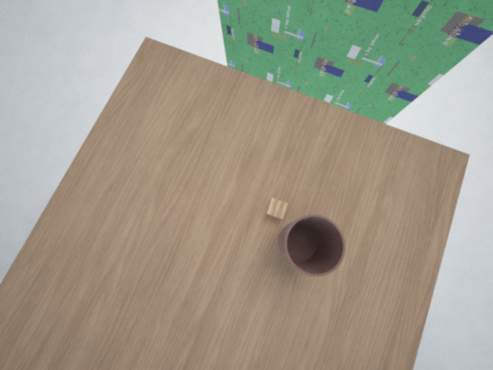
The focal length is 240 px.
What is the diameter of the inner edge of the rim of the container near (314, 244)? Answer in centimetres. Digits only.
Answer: 6.0
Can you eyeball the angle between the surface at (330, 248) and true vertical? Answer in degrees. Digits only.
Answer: 2
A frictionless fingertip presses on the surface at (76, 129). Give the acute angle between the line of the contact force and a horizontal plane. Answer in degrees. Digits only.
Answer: 90
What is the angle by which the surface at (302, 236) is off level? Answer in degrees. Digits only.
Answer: 0
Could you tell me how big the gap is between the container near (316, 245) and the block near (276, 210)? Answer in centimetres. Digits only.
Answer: 1.0
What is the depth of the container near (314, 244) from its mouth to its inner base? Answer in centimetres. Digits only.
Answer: 9.7
